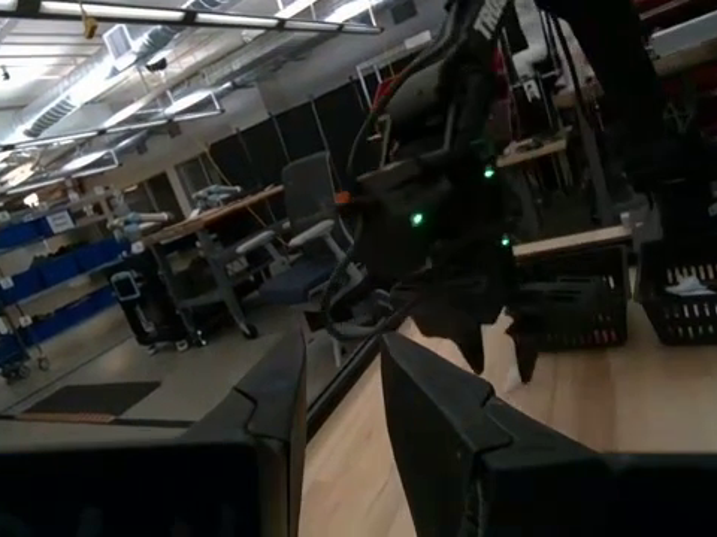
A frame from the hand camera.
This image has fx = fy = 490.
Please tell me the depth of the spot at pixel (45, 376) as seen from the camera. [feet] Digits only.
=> 14.1
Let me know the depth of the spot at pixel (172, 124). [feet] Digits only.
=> 16.1
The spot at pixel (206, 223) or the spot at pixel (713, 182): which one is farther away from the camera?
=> spot at pixel (206, 223)
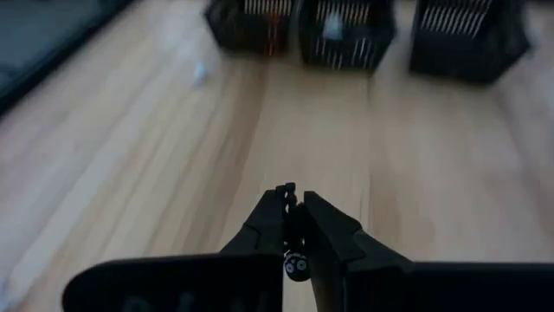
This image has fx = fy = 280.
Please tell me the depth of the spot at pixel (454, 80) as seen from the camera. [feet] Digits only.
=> 1.0
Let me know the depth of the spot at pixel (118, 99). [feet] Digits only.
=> 1.0
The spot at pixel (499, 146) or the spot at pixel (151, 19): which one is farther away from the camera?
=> spot at pixel (151, 19)
